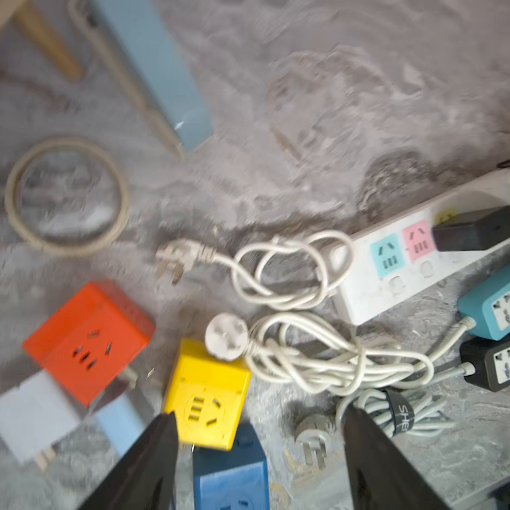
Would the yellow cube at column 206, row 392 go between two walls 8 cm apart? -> Yes.
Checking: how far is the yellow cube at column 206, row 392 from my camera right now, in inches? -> 9 in.
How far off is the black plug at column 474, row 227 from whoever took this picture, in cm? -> 26 cm.
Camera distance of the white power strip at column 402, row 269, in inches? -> 12 in.
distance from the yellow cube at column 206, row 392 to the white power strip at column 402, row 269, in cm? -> 22 cm.
